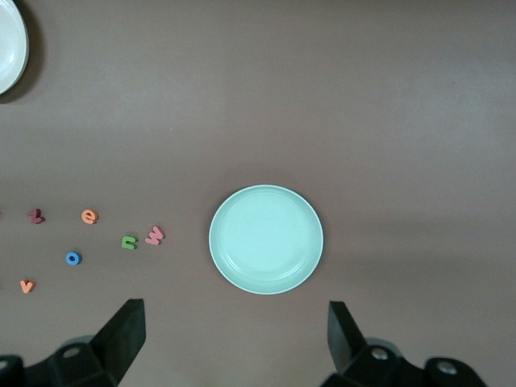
Looking down the gripper's axis, the fingertips are behind the blue plate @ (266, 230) by 39.3 centimetres.
Compared with the fingertips, the blue plate sits off to the side by 2.6 centimetres right.
